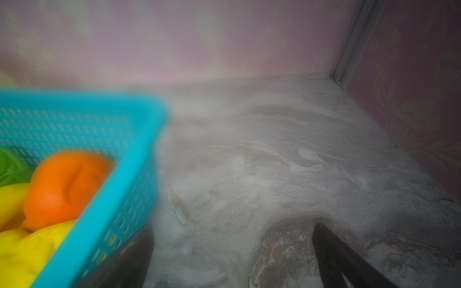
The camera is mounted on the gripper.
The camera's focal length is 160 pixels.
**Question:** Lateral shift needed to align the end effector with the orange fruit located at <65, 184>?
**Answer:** Left by 5.5 inches.

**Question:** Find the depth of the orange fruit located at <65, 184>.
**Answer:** Approximately 5.4 inches.

